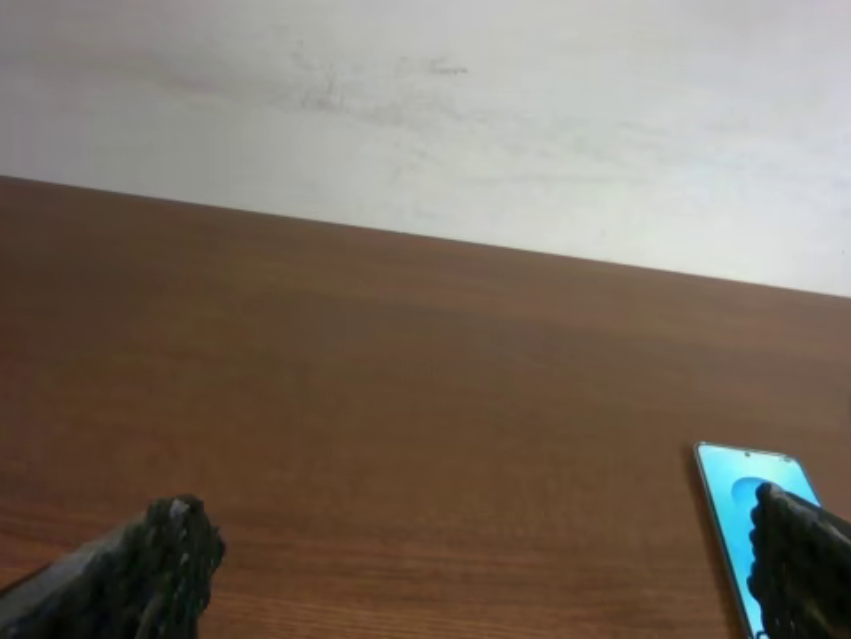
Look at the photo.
the phone at 738,469 sideways correction: 15.6 cm right
the phone at 738,469 approach depth from fingertips: 21.1 cm
